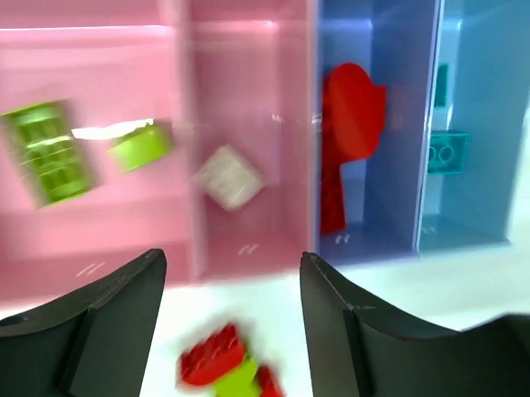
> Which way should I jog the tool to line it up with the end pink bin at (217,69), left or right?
left
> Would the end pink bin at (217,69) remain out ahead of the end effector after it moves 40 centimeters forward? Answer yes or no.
no
